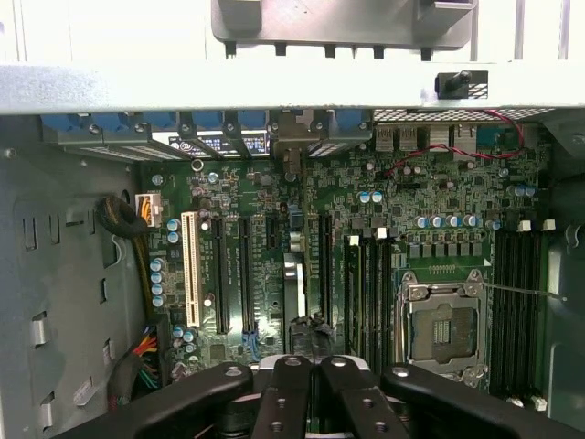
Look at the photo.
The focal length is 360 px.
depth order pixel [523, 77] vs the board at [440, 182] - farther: The board at [440, 182]
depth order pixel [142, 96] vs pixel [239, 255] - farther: Pixel [239, 255]
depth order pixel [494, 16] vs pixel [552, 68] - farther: Pixel [494, 16]
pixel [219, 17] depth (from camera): 27.2 cm
